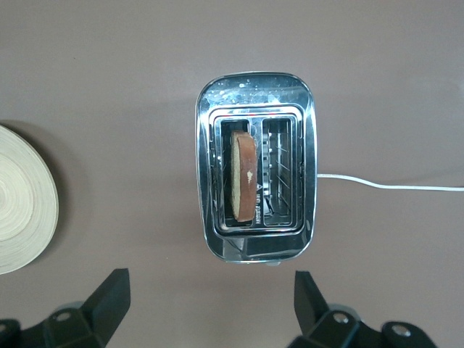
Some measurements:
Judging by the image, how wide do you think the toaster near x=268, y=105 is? About 15.4 cm
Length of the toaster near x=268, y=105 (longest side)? About 24.6 cm
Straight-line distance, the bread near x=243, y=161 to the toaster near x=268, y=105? About 8.8 cm
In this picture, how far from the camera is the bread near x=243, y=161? About 30.4 cm
